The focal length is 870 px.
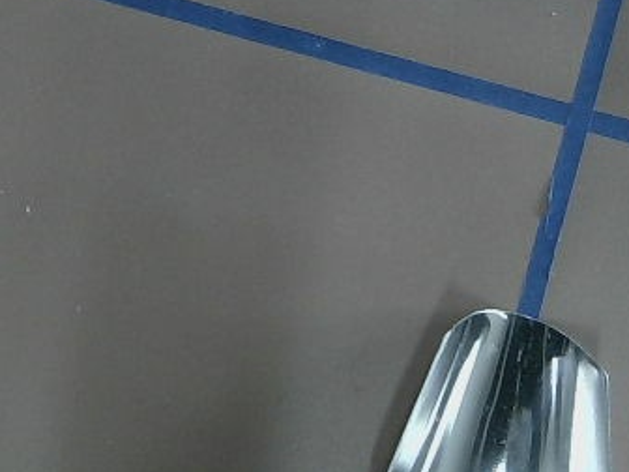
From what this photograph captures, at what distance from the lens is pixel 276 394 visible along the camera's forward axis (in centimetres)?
37.9

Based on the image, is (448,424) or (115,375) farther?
(115,375)

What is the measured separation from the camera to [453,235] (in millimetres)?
374

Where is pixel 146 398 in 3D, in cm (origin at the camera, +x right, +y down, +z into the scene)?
(-7.1, 6.9, 38.1)

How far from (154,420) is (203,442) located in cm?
2.3

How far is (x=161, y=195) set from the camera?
378mm

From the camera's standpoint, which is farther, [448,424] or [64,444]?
[64,444]

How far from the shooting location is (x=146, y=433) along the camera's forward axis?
38.2 cm

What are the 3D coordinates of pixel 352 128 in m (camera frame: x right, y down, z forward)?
(0.017, -0.047, 0.374)

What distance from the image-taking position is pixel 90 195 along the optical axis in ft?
1.244

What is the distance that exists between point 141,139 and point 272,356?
0.360ft

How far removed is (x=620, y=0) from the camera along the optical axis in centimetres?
36.8

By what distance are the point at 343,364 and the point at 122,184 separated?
0.403 feet

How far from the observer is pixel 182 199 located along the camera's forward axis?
378mm

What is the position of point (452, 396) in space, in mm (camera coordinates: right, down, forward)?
(57, 65, 360)

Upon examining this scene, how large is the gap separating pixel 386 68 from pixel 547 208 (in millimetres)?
93

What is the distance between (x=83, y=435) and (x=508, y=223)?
20.3cm

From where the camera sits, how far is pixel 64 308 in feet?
1.250

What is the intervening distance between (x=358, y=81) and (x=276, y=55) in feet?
0.124

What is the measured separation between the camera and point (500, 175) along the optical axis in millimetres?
373
